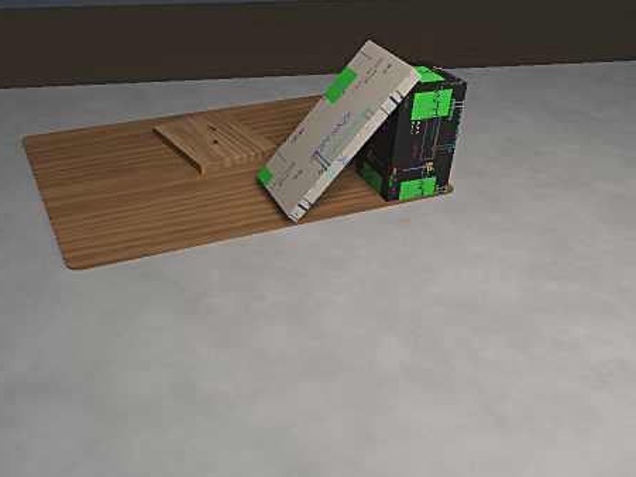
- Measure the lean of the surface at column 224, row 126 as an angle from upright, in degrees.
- 90 degrees.
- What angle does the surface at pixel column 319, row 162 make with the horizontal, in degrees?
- 49 degrees.
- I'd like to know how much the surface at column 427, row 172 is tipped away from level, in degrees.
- 90 degrees.
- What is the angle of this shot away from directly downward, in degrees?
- 58 degrees.
